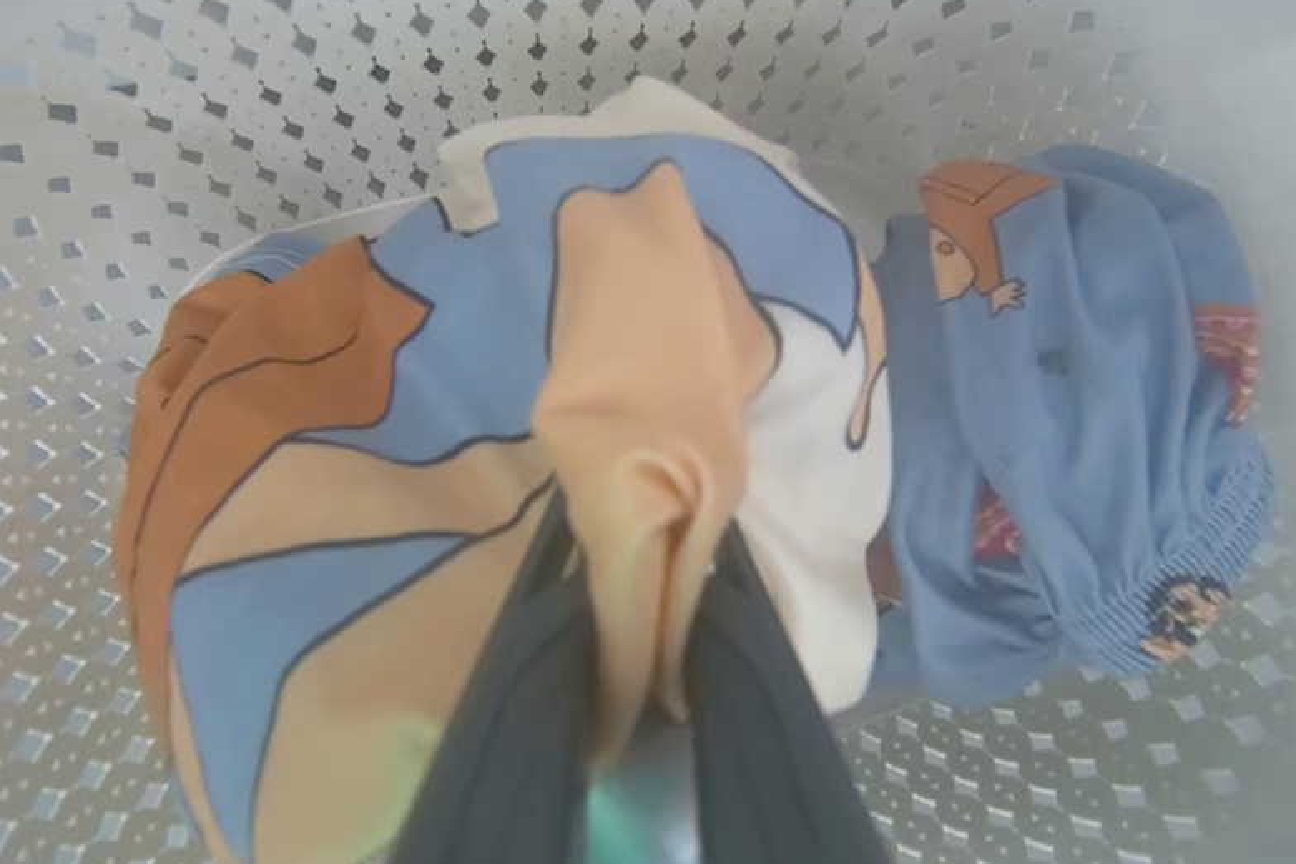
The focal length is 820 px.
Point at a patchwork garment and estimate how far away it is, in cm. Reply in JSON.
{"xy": [1080, 466], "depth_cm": 14.9}
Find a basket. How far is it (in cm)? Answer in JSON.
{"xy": [68, 4], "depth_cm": 13.9}
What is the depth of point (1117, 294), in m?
0.148
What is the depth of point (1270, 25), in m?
0.158
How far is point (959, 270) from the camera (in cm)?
16.6
